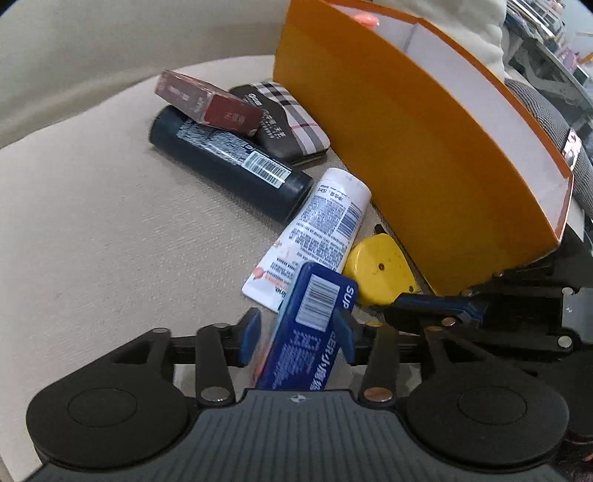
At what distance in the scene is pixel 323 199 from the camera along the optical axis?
0.622ft

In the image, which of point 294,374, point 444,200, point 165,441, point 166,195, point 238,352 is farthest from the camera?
point 166,195

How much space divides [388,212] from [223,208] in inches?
5.15

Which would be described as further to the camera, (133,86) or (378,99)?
(133,86)

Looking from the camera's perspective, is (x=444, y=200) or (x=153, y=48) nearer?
(x=444, y=200)

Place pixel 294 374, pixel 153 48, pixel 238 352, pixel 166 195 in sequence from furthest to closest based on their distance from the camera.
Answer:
pixel 153 48
pixel 166 195
pixel 294 374
pixel 238 352

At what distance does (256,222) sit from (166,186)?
0.080 metres

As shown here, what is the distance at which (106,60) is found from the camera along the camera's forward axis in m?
0.215

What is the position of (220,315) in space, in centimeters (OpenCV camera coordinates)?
(-5.0, 4.5, 16.7)

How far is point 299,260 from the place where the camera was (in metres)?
0.176

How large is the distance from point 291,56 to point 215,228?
18.8 cm

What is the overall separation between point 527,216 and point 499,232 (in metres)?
0.023

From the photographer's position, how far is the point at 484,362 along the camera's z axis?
62 mm

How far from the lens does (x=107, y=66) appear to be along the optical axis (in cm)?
22.2

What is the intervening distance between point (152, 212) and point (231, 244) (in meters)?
0.068

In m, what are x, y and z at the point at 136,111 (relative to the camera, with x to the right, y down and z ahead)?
(-0.174, -0.143, 0.233)

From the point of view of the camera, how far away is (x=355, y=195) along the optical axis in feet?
0.648

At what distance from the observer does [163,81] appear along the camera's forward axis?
0.600 ft

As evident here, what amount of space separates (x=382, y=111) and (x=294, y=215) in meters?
0.101

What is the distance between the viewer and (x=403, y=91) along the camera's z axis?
15.4 centimetres

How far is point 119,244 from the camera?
170 millimetres

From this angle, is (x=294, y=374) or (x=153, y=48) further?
(x=153, y=48)

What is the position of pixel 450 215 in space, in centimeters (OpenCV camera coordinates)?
(10.2, -2.0, 16.6)
